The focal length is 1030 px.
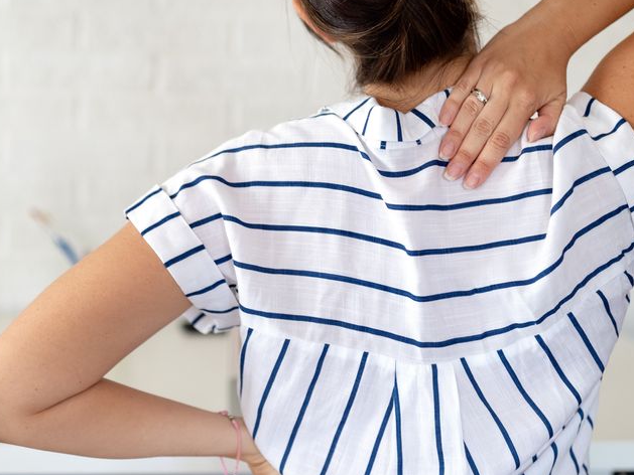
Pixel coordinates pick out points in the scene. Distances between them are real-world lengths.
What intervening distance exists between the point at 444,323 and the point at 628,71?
27cm

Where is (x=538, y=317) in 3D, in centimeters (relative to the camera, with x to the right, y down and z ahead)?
(17, 6, 83)

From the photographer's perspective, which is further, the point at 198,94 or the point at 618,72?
the point at 198,94

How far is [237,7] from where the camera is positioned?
70.7 inches

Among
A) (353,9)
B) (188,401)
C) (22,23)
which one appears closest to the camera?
(353,9)

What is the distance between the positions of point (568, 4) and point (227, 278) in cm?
44

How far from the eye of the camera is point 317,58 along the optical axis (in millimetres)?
1828

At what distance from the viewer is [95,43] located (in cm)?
177

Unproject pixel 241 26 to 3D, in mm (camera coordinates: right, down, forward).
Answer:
(-133, -370, 1803)

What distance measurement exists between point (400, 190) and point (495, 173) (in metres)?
0.09

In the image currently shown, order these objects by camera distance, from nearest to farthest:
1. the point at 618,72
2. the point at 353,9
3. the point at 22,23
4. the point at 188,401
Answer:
the point at 353,9
the point at 618,72
the point at 188,401
the point at 22,23

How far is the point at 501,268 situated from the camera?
2.69 feet

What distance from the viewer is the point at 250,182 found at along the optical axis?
30.8 inches

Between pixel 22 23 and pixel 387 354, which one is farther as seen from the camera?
pixel 22 23

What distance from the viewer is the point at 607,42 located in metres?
1.89

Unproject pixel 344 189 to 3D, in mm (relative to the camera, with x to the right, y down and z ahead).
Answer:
(20, -36, 790)

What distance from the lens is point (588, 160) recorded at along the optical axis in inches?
32.7

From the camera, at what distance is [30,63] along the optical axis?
1766mm

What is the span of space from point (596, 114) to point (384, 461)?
0.33 meters

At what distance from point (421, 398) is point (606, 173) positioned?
23cm

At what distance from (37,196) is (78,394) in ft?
3.42

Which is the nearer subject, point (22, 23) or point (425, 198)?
point (425, 198)

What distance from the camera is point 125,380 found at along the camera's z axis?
145 cm
